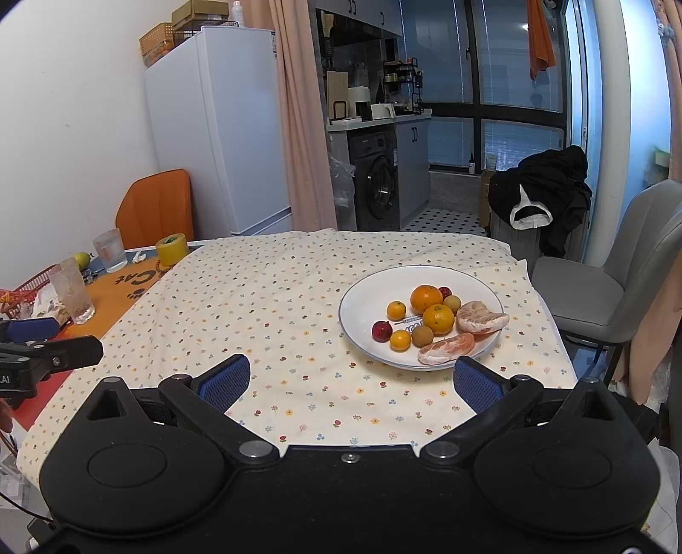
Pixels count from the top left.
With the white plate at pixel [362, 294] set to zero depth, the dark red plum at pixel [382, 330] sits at -5.8 cm.
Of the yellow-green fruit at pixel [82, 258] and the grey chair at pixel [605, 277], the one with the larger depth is the grey chair.
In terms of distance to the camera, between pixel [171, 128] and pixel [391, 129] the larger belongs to pixel [391, 129].
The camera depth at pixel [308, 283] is 52.6 cm.
